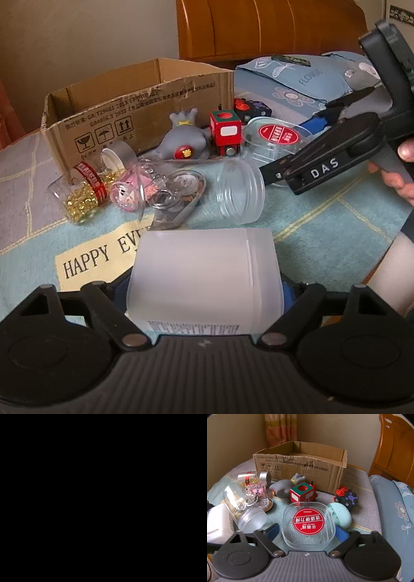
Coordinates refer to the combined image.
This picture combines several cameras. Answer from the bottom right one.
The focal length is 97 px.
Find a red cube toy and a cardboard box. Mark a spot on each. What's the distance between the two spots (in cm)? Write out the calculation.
Red cube toy: pixel (302, 494), depth ≈ 15.8 cm
Cardboard box: pixel (300, 466), depth ≈ 20.8 cm
Gap in the image plane ≈ 7.0 cm
Depth gap = 20.8 − 15.8 = 5.0 cm
Distance = √(gap in the image plane² + depth gap²) = √(7.0² + 5.0²) = 8.6 cm
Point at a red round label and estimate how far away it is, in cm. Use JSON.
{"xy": [308, 524], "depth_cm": 12.2}
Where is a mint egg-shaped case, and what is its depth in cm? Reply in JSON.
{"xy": [341, 516], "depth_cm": 16.3}
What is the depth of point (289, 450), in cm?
39.5
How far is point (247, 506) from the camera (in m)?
0.13
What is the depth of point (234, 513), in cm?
12.0
